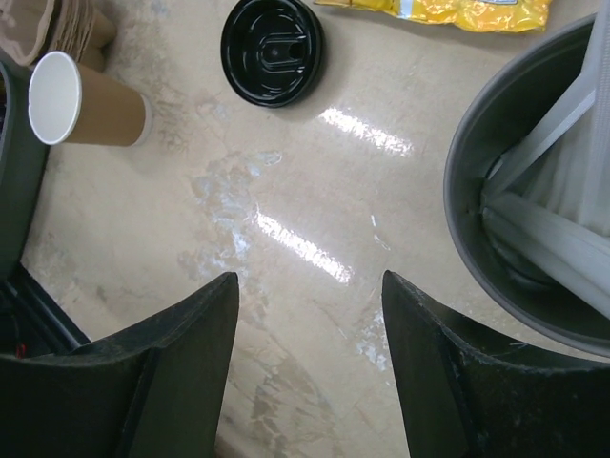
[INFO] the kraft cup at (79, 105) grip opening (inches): 2.8
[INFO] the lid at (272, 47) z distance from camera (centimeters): 31.9
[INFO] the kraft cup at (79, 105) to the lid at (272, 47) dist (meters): 0.184
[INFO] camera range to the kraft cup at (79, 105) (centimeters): 33.9
